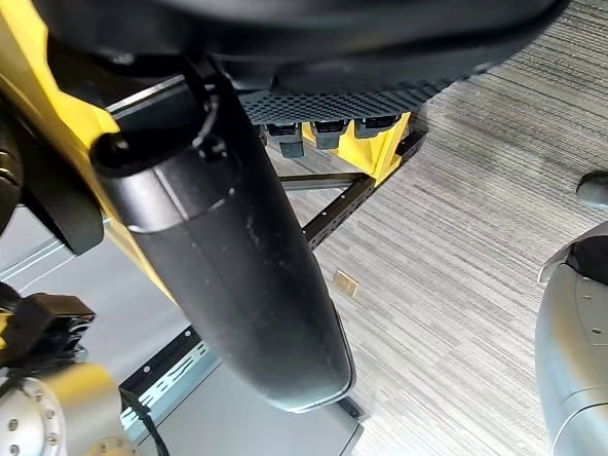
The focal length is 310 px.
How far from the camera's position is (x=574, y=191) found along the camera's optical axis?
0.600 metres

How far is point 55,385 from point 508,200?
0.797 meters

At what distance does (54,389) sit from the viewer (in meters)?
0.183

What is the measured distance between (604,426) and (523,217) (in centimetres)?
56.6

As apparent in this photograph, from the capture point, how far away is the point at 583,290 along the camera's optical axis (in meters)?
0.299

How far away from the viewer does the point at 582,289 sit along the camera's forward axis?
0.299 meters

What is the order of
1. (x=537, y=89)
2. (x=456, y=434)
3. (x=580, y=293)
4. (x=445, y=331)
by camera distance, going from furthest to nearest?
1. (x=456, y=434)
2. (x=445, y=331)
3. (x=537, y=89)
4. (x=580, y=293)

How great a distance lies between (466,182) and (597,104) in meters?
0.255

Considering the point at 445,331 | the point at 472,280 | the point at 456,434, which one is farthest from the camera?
the point at 456,434

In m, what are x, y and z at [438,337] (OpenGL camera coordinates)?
(0.450, -0.370, -1.055)

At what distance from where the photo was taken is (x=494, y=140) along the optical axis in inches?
25.23

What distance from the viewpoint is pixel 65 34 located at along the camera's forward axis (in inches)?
1.96

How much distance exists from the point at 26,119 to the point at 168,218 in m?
0.320

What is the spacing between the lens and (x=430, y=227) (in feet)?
2.790

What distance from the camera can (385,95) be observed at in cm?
7.3

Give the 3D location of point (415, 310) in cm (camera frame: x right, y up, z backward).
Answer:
(37.5, -28.0, -105.7)

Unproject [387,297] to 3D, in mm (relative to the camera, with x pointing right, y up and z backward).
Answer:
(299, -249, -1120)

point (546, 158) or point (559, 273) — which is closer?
point (559, 273)

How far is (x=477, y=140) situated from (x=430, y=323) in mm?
631

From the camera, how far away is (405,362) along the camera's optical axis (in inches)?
50.16

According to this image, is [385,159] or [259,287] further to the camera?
[385,159]

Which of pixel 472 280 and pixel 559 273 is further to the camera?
pixel 472 280

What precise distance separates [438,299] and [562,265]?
657 mm
